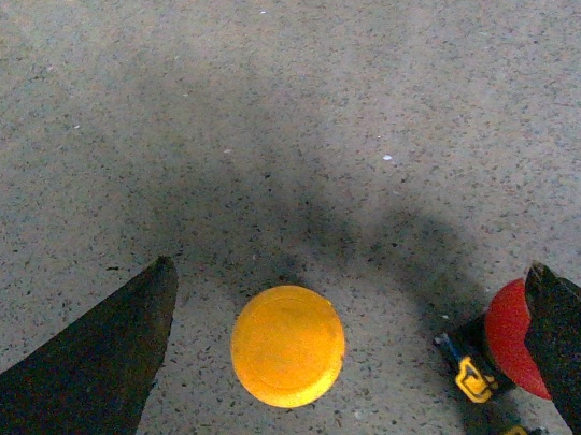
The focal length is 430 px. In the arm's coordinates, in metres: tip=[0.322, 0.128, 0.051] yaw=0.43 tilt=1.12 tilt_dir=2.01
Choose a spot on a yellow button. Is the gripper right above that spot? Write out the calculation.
Yellow button: pixel (288, 335)
Going straight down, the gripper lands at: (336, 328)
Gap right in the picture ≈ -0.016 m
Gap up in the picture ≈ -0.003 m
Picture right, in the arm's axes = (cos(yaw), sin(yaw)) = (cos(0.43), sin(0.43)) = (0.909, 0.417)
Picture up, in the arm's axes = (-sin(yaw), cos(yaw)) = (-0.417, 0.909)
Move = gap right * picture right + gap up * picture up = -0.016 * (0.909, 0.417) + (-0.003) * (-0.417, 0.909) = (-0.013, -0.009) m
Goal = tip + move = (0.322, 0.128) + (-0.013, -0.009) = (0.309, 0.119) m
Distance to move = sqrt((-0.013)^2 + (-0.009)^2) = 0.016 m
Lined up (within 0.02 m)? 0.016 < 0.02, so yes
